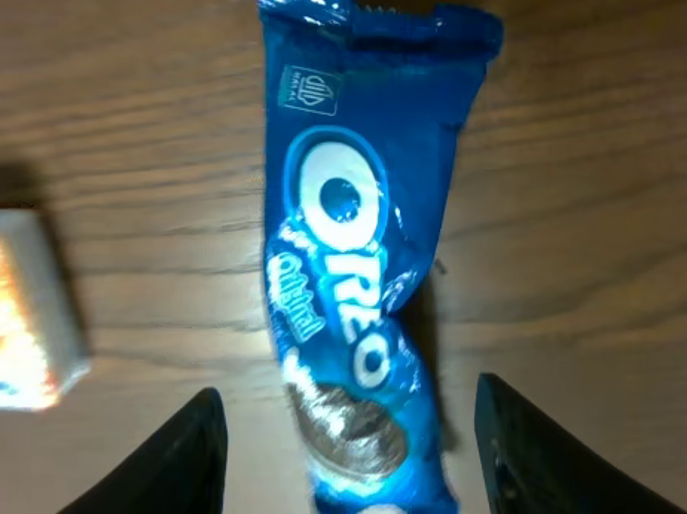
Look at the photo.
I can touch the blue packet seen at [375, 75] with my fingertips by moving 0.4 inches right, 2.4 inches up and 2.0 inches forward.
